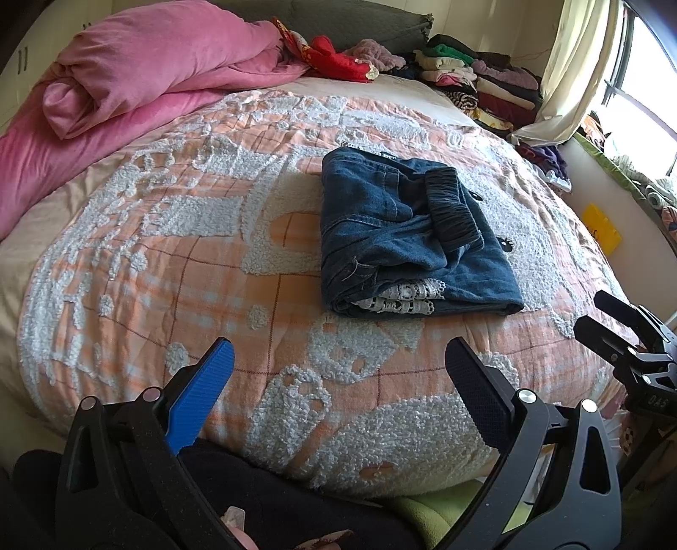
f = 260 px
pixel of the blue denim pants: (402, 233)
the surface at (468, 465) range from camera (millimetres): 159
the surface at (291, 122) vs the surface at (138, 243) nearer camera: surface at (138, 243)
